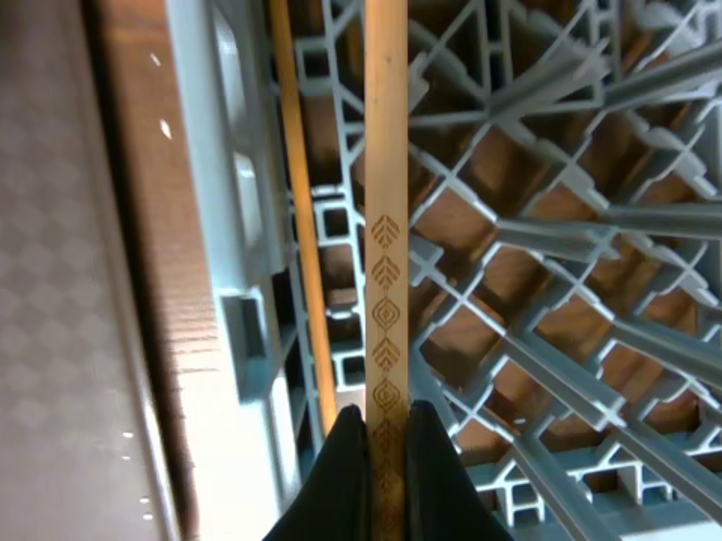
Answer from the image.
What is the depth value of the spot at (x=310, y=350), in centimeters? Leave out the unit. 22
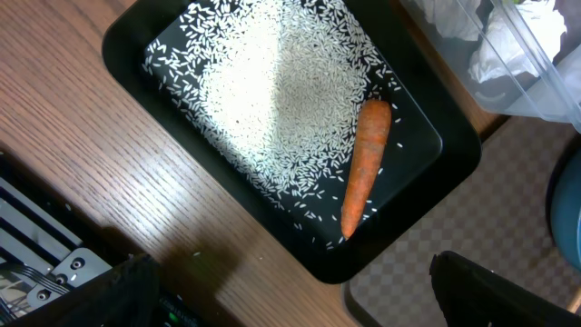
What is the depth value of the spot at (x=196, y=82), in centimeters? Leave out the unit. 25
